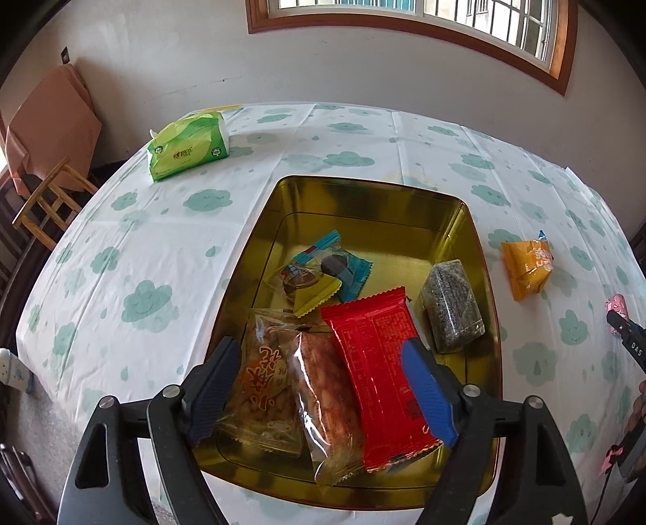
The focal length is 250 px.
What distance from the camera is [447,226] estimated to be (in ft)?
0.725

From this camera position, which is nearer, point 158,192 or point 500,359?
point 500,359

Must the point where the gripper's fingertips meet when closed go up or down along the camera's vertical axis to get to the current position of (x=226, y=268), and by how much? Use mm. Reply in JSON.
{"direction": "up", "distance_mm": 40}

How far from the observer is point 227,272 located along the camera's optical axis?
0.712 feet

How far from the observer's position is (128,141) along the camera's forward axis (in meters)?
1.284

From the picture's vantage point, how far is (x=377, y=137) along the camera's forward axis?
0.360 metres

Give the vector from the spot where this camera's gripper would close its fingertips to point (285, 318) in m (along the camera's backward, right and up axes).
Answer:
(-0.045, -0.026, 0.003)

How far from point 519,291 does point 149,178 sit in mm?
544

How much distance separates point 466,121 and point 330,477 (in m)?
1.337

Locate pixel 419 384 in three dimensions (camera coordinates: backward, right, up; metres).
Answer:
(-0.089, 0.040, -0.045)

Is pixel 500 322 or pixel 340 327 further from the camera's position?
pixel 500 322

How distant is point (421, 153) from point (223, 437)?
1.399 feet

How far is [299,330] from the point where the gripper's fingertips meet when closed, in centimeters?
2.7

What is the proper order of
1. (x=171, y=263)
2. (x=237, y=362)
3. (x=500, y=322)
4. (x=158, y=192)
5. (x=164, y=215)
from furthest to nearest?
1. (x=158, y=192)
2. (x=164, y=215)
3. (x=171, y=263)
4. (x=500, y=322)
5. (x=237, y=362)

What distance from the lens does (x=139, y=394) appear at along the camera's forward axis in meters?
0.150

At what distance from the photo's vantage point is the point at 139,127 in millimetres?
1195

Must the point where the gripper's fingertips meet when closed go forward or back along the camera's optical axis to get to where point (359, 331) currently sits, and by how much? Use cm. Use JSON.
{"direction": "forward", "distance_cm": 2.3}

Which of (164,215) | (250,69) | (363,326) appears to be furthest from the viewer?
(250,69)

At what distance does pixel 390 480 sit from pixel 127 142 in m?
2.286

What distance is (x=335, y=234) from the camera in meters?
0.202

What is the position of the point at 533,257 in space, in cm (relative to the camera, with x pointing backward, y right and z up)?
(-18.7, 21.9, 1.7)

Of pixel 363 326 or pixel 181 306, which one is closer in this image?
pixel 363 326

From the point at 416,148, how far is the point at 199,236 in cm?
34.3

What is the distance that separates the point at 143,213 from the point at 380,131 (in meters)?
0.401

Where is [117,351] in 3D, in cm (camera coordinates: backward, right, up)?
(-17.0, -19.6, -7.4)

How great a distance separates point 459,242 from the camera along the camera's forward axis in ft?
0.664

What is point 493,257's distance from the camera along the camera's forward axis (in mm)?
220
